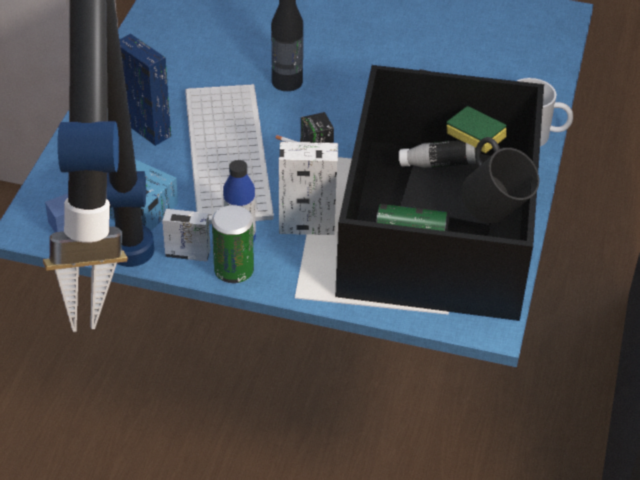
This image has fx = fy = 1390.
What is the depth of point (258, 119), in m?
2.558
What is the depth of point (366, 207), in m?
2.409
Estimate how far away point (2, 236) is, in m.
2.349
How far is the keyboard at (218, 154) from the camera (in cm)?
249.0
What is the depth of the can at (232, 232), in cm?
235.2
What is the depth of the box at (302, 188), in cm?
228.4
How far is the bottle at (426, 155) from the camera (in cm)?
246.5
